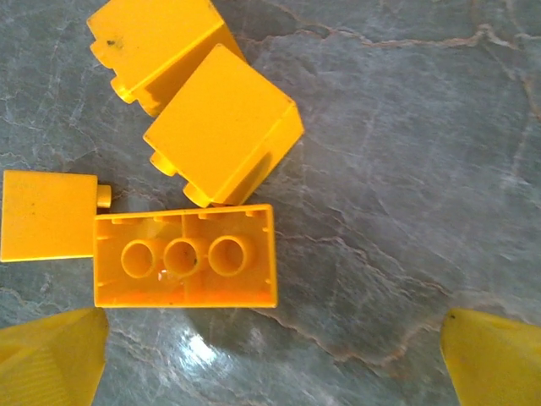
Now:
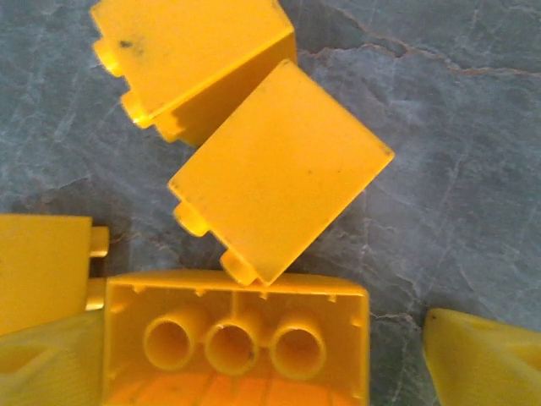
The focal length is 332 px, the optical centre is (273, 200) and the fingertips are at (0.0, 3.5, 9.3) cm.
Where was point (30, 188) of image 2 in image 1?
[54, 162]
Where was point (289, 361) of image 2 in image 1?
[225, 266]
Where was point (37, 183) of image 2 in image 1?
[58, 157]
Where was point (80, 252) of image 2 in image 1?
[89, 203]
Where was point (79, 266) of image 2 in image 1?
[89, 212]
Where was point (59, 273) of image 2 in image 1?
[75, 216]
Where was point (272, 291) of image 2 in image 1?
[208, 212]
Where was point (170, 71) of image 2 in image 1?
[141, 59]
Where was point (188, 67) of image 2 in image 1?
[153, 55]
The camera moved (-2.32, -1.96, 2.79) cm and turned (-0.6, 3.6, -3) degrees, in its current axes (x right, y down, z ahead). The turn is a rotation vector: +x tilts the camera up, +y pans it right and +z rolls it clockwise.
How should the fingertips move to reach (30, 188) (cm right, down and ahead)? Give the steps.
Same point in image 1: (54, 162)
Lens distortion: small
Corrected for the turn = (54, 162) rotated by (0.6, -3.6, 3) degrees = (25, 144)
Parallax in y = 144 - 188 = -44 px
Pixels from centre = 144 - 200 = -56 px
Depth = (focal length * move down - pixels from centre * move ahead) / parallax = (332 * (-1.96) - (-56) * 2.79) / (-44) = (-650.72 - (-156.24)) / (-44) = -494.48 / (-44) = 11.2 cm
Right of the camera = (x - centre x) * depth / focal length = (30 - 273) * 11.2 / 332 = -8.2 cm
Down from the camera = (y - centre y) * depth / focal length = (188 - 200) * 11.2 / 332 = -0.4 cm
Offset = (right, down, depth) - fingertips = (-8.2, -0.4, 11.2) - (0.0, 3.5, 9.3) = (-8.2, -3.9, 1.9) cm
Between the fingers? no
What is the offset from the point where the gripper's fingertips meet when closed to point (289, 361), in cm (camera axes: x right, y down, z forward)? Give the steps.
Same point in image 1: (225, 266)
Lens distortion: small
Corrected for the turn = (225, 266) rotated by (0.6, -3.6, 3) degrees = (200, 260)
Parallax in y = 260 - 361 = -101 px
Pixels from centre = 260 - 200 = 60 px
Depth = (focal length * move down - pixels from centre * move ahead) / parallax = (332 * (-1.96) - 60 * 2.79) / (-101) = (-650.72 - 167.4) / (-101) = -818.12 / (-101) = 8.1 cm
Right of the camera = (x - centre x) * depth / focal length = (289 - 273) * 8.1 / 332 = 0.4 cm
Down from the camera = (y - centre y) * depth / focal length = (361 - 200) * 8.1 / 332 = 3.9 cm
Offset = (right, down, depth) - fingertips = (0.4, 3.9, 8.1) - (0.0, 3.5, 9.3) = (0.4, 0.4, -1.2) cm
Between the fingers? yes
